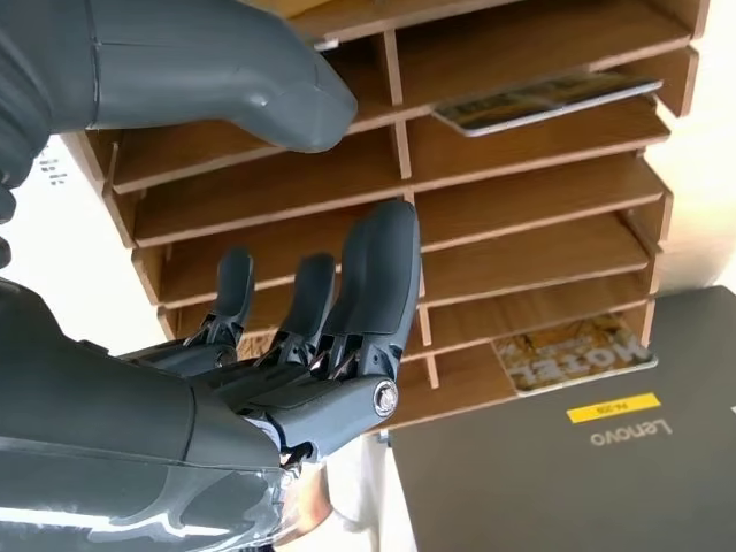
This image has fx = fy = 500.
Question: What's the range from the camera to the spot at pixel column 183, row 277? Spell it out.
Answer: nineteen centimetres

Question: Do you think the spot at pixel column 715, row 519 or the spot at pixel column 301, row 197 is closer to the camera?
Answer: the spot at pixel column 301, row 197

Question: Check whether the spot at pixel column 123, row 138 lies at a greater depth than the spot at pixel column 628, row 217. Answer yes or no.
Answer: no

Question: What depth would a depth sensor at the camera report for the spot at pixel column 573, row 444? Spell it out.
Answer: thirty-seven centimetres

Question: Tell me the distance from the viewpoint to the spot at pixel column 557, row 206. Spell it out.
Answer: nineteen centimetres

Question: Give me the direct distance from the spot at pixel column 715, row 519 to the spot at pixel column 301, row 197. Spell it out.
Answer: thirty-four centimetres

